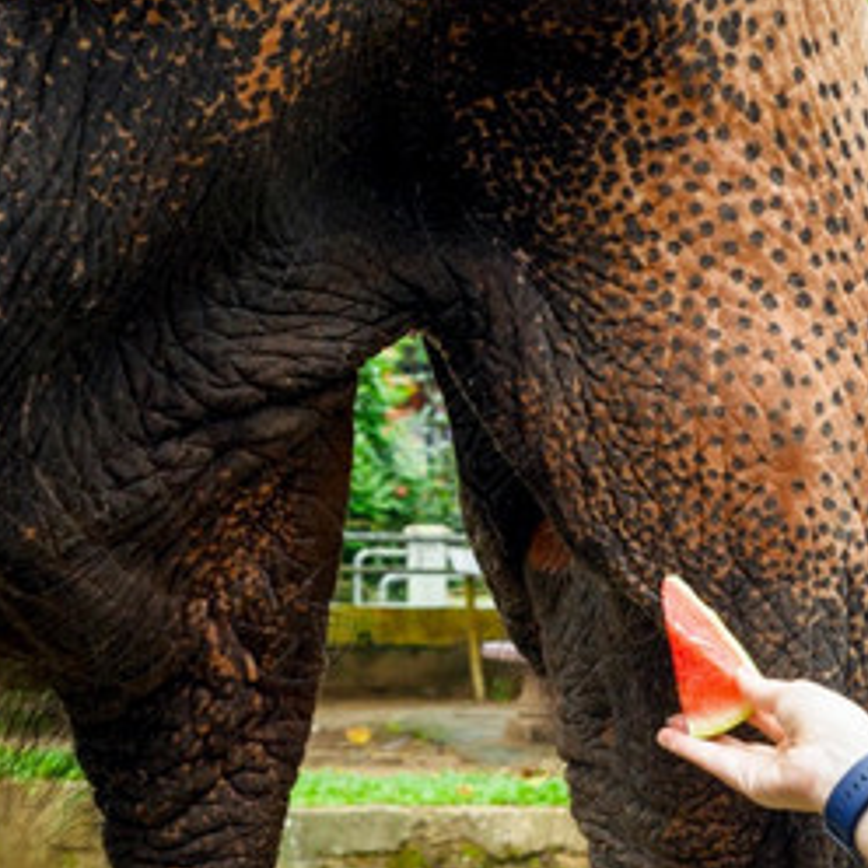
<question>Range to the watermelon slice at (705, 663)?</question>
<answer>226.6 centimeters</answer>
